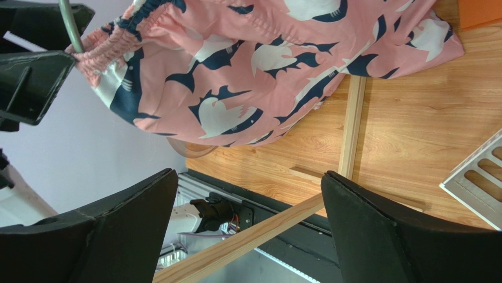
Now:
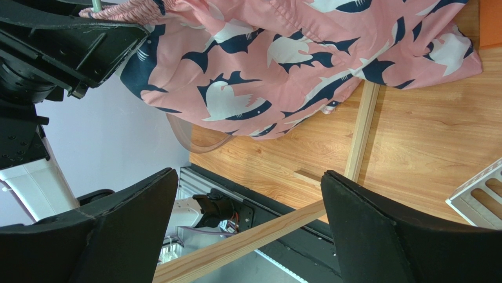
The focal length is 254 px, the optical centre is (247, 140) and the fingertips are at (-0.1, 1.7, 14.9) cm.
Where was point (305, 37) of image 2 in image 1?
[286, 42]
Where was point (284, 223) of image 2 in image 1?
[280, 221]
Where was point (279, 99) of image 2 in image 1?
[270, 105]
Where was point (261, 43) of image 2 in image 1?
[243, 54]
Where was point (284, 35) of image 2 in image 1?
[265, 43]
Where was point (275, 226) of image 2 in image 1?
[271, 224]
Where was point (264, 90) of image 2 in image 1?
[255, 99]
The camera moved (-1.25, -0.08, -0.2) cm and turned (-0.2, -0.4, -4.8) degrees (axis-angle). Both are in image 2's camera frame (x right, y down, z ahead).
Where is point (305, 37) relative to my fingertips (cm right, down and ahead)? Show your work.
Same point in image 1: (286, 42)
Lens distortion: small
Corrected for the turn = (286, 42) rotated by (0.2, 0.4, 4.8) degrees = (296, 45)
Parallax in x = 296 − 305 = -9 px, too small to triangulate
Estimated depth ≈ 28.8 cm
Right of the camera = (x − centre x) × depth / focal length = (305 − 247) × 28.8 / 254 = 6.6 cm
Down from the camera = (y − centre y) × depth / focal length = (37 − 140) × 28.8 / 254 = -11.7 cm
From the fingertips = (right, down, depth) − fingertips = (6.6, -11.7, 28.8) − (-0.1, 1.7, 14.9) = (6.7, -13.4, 13.9) cm
Would the fingertips close on that exact spot? no
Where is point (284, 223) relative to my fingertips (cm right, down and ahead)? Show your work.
Same point in image 1: (280, 221)
Lens distortion: small
Corrected for the turn = (280, 221) rotated by (0.2, 0.4, 4.8) degrees = (275, 223)
Parallax in x = 275 − 284 = -9 px, too small to triangulate
Estimated depth ≈ 34.8 cm
Right of the camera = (x − centre x) × depth / focal length = (284 − 247) × 34.8 / 254 = 5.1 cm
Down from the camera = (y − centre y) × depth / focal length = (223 − 140) × 34.8 / 254 = 11.4 cm
From the fingertips = (right, down, depth) − fingertips = (5.1, 11.4, 34.8) − (-0.1, 1.7, 14.9) = (5.2, 9.7, 19.9) cm
Would the fingertips close on that exact spot? no
